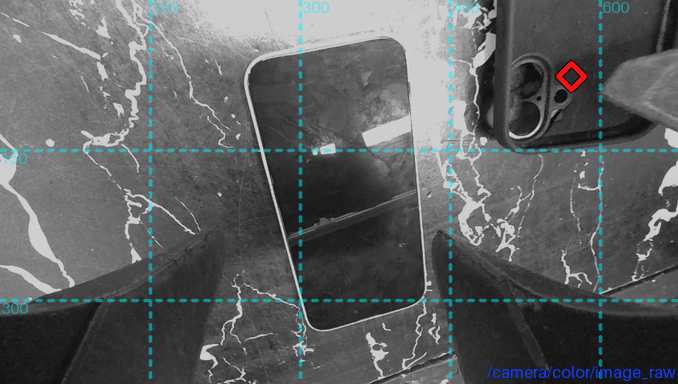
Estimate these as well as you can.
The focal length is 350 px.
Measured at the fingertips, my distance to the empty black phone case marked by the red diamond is 14 cm.
